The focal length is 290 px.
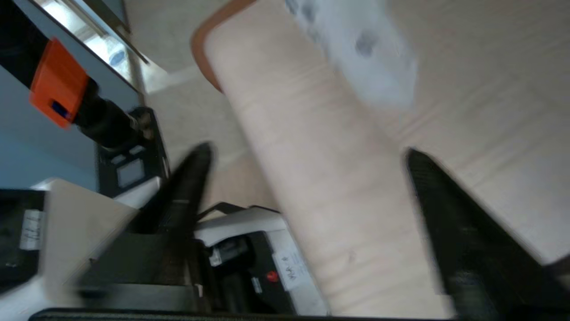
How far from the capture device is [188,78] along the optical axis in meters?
1.853

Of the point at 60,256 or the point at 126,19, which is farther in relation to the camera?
the point at 126,19

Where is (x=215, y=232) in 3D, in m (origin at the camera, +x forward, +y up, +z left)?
(0.902, -0.221, 0.223)

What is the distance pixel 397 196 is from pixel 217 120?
1.407 meters

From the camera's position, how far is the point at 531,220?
200 millimetres

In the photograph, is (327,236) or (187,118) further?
(187,118)

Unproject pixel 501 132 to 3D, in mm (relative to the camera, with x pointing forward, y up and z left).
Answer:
(239, 24, -181)

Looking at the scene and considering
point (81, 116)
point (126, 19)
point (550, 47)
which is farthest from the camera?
point (126, 19)

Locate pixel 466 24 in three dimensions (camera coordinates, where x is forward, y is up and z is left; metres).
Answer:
(0.311, 0.150, -0.197)

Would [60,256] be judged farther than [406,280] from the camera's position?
Yes

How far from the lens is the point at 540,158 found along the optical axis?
8.61 inches

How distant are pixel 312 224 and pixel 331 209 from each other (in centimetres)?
2.3

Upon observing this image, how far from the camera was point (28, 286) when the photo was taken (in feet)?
0.870

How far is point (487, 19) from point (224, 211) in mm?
838

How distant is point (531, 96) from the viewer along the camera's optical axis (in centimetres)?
24.6

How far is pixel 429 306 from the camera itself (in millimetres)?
213

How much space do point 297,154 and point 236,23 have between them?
10.05 inches

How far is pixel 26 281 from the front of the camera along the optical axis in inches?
10.45

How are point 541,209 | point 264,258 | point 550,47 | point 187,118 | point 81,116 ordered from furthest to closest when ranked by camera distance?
point 187,118 → point 264,258 → point 81,116 → point 550,47 → point 541,209

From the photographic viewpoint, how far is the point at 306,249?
0.874 ft

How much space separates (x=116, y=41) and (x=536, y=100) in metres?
2.478

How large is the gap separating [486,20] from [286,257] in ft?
2.237

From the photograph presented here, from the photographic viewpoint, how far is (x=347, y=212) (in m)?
0.262
